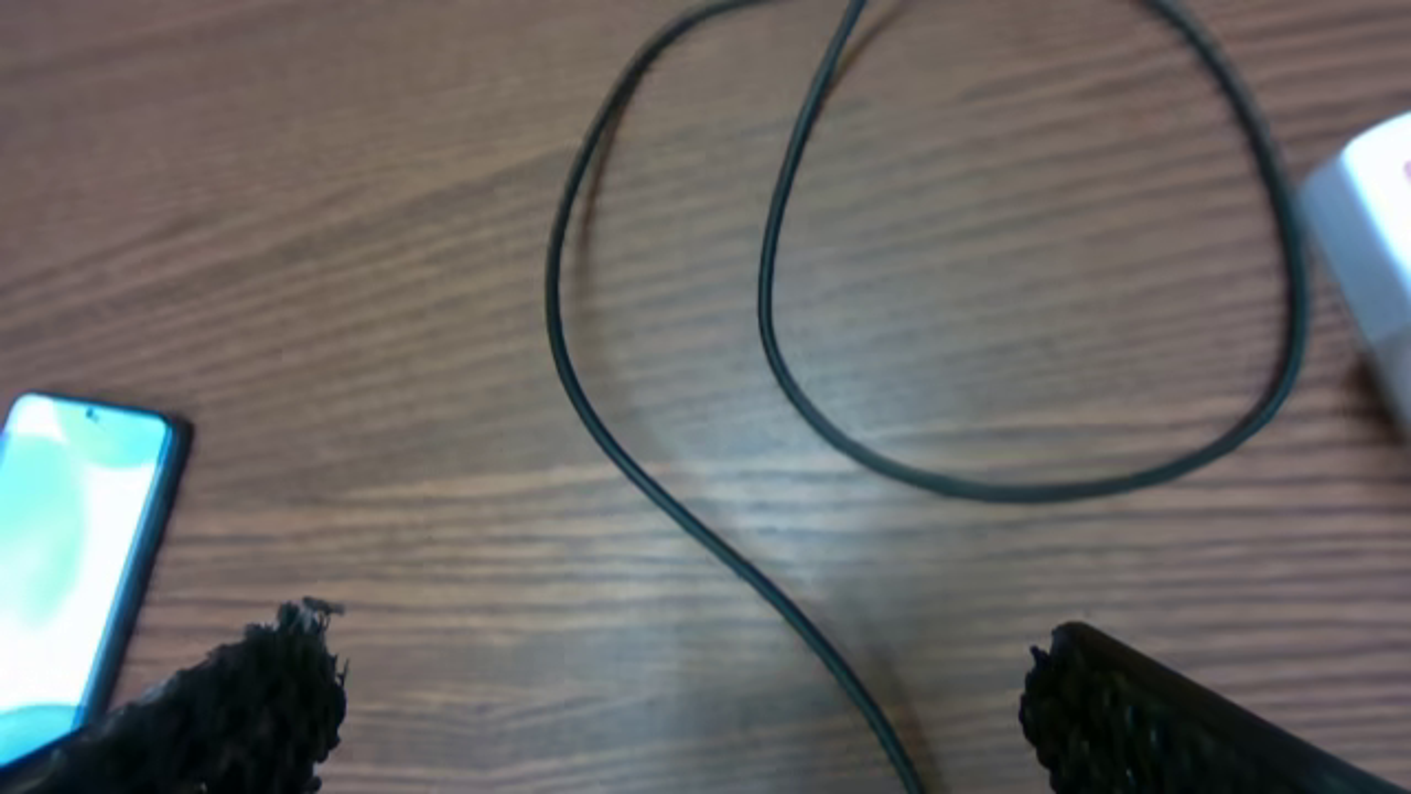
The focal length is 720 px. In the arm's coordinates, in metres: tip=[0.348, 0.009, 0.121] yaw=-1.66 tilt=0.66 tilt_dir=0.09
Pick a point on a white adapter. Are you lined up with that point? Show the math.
White adapter: at (1359, 186)
Going straight down, the gripper lands at: (759, 600)
Error right in the image ≈ 0.169 m
Error up in the image ≈ 0.113 m
Image right, in the arm's axes = (cos(yaw), sin(yaw)) = (cos(-1.66), sin(-1.66)) = (-0.089, -0.996)
Image up, in the arm's axes = (-sin(yaw), cos(yaw)) = (0.996, -0.089)
Move = error right × image right + error up × image up = 0.169 × (-0.089, -0.996) + 0.113 × (0.996, -0.089) = (0.098, -0.178) m
New position = tip + move = (0.348, 0.009) + (0.098, -0.178) = (0.446, -0.169) m
Length of the move = √(0.098² + (-0.178)²) = 0.203 m
Lined up (within 0.02 m)? 0.203 ≥ 0.02, so no
